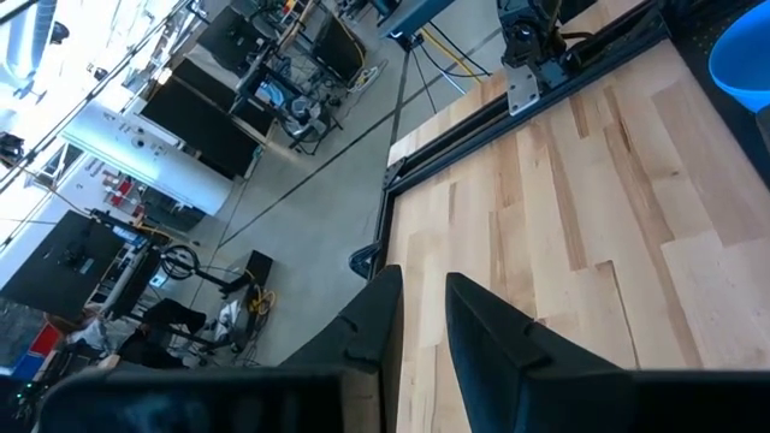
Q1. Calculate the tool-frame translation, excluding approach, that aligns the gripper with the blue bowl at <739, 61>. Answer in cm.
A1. right by 32.4 cm, up by 7.2 cm

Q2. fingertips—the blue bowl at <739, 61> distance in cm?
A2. 45.0 cm

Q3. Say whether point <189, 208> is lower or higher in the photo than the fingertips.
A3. higher

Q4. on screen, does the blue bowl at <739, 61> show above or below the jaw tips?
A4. above

